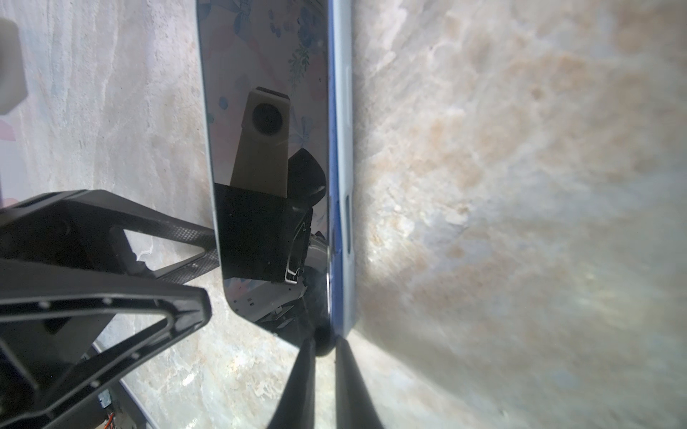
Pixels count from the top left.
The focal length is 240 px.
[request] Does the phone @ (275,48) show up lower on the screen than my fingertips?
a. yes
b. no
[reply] b. no
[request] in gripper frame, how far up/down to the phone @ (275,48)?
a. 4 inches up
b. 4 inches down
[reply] a. 4 inches up
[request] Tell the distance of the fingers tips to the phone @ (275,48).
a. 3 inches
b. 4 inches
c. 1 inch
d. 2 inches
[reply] b. 4 inches
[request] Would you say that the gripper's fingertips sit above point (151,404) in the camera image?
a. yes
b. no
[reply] a. yes
